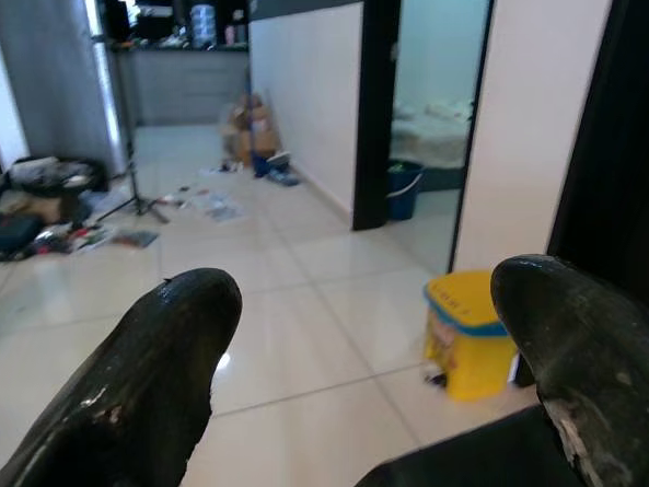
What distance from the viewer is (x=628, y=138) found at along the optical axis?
2.851 feet

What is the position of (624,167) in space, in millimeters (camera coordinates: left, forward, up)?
(-609, 885, 153)

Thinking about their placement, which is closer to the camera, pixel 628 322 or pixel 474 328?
pixel 628 322

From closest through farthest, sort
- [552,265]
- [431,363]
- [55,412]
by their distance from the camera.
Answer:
1. [55,412]
2. [552,265]
3. [431,363]

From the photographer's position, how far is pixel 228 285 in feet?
0.32

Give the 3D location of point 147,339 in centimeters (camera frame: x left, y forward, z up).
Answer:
(2.7, 6.8, -1.5)

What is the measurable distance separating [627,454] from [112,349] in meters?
0.08

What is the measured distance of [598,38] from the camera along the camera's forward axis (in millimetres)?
843

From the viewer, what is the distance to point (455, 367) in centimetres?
106.1

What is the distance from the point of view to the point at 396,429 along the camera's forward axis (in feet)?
3.36

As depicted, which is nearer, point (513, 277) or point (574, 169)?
point (513, 277)

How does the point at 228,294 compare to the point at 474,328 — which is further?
the point at 474,328

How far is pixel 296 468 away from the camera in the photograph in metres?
0.94

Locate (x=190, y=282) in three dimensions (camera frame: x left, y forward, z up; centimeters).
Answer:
(2.6, 8.6, -0.8)

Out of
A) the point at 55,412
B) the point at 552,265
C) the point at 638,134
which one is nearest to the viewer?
the point at 55,412

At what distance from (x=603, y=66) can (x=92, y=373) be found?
103.1cm

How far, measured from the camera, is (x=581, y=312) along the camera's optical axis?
0.233 feet

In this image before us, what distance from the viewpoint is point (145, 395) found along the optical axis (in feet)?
0.21

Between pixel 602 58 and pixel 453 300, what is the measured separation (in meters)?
0.58

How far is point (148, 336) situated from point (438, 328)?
1108mm

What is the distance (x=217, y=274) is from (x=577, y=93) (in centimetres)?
101.9

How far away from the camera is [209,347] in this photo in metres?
0.08

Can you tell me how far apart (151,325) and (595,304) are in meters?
0.07
